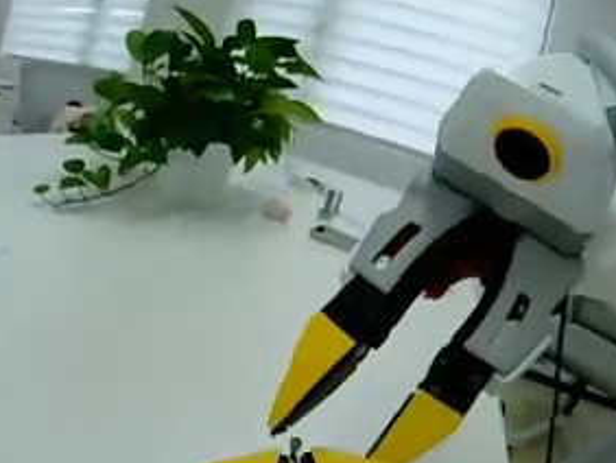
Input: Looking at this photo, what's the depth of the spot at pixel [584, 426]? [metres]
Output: 1.791 metres.
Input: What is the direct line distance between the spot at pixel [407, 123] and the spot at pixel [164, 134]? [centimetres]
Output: 177.5 centimetres.
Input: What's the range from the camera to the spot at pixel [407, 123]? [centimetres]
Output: 228.8 centimetres.
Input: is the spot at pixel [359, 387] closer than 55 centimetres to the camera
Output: Yes.
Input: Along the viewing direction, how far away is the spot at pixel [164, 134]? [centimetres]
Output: 72.3 centimetres.
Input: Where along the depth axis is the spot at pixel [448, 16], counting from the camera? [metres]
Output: 2.151 metres.
